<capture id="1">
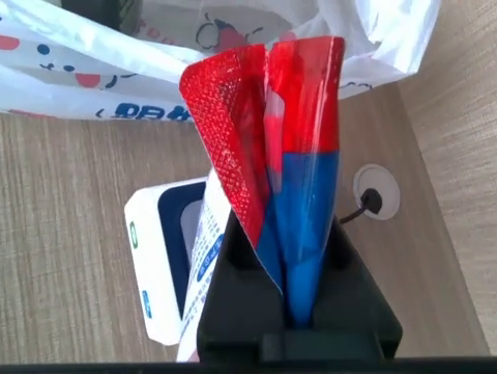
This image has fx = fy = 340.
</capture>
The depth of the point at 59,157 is 9.2 inches.
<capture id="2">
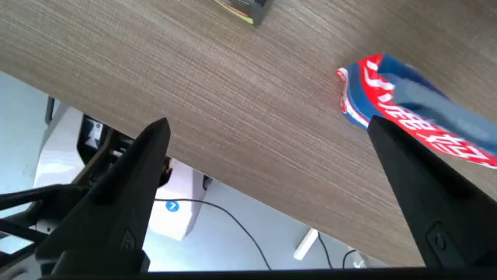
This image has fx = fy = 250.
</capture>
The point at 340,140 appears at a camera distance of 11.2 inches.
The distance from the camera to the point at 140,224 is 3.5 inches.
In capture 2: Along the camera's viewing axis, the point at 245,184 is 11.8 inches out.
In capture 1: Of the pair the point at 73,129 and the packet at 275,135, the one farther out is the point at 73,129.
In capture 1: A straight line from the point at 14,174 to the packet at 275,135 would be 8.8 inches long.
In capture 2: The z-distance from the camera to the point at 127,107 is 10.9 inches.
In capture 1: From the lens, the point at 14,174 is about 8.7 inches away.
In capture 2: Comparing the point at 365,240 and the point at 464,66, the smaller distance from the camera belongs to the point at 464,66.
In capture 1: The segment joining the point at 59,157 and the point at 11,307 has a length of 3.9 inches.
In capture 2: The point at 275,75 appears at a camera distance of 10.4 inches.
